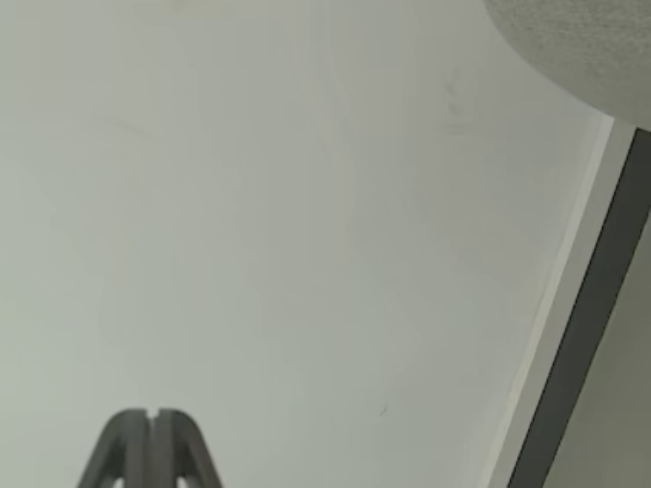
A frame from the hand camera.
Point <344, 115> closer than 30 cm to the lens?
no
What's the z-distance of point <284, 338> from the camera in cm?
70.5 cm
Give an estimate of the distance between point <644, 187> and point <57, 56>. (Unit: cm)
51.4 cm
Along the viewing direction, how far away is point <559, 316> in cm?
76.3 cm
Is point <512, 155> in excess of 40 cm from the lens?
yes
please estimate depth for point <57, 56>
(Unit: cm)
58.0 cm
I'm wondering how far point <344, 115> is from point <284, 338>. (Unit: cm)
20.0 cm
